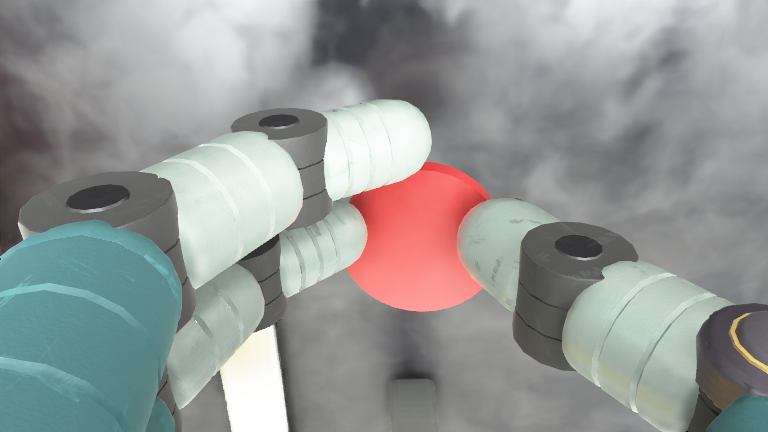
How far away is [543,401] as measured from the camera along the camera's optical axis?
0.41m

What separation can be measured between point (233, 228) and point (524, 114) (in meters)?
0.22

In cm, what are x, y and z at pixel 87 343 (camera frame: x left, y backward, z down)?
(4.1, -8.0, 1.7)

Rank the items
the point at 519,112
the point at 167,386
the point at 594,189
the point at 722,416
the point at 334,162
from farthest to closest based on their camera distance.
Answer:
the point at 594,189 > the point at 519,112 > the point at 334,162 > the point at 167,386 > the point at 722,416

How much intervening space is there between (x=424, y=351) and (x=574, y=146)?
165 mm

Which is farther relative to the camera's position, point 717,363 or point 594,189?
point 594,189

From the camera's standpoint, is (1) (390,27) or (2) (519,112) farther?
(2) (519,112)

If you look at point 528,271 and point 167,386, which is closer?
point 167,386

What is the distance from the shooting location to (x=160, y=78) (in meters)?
0.30

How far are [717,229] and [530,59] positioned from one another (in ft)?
0.52

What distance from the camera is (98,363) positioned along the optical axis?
0.259 feet

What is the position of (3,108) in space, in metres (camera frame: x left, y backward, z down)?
(0.202, -0.311, -0.057)

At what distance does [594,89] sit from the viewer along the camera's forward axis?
30.9cm

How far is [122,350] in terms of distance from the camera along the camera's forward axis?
3.33 inches

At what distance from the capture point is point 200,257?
0.12 metres

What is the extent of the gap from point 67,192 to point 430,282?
0.449 ft

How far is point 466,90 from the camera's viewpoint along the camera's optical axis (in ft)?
1.01

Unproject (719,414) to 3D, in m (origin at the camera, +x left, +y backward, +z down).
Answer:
(-0.065, -0.114, 0.038)

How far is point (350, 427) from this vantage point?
0.42 metres

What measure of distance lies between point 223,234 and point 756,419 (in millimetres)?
109

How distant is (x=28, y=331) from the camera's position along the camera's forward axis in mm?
77

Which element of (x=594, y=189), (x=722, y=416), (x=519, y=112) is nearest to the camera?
(x=722, y=416)

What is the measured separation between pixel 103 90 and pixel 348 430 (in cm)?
27.9
